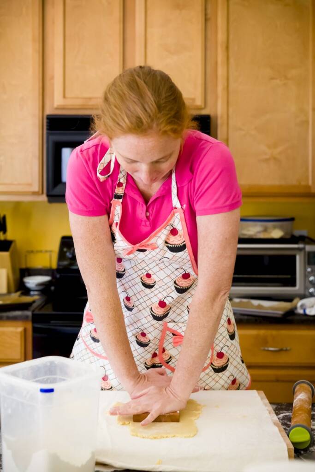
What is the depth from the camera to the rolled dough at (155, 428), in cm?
112.6
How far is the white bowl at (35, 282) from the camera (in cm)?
282.8
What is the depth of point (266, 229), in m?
2.754
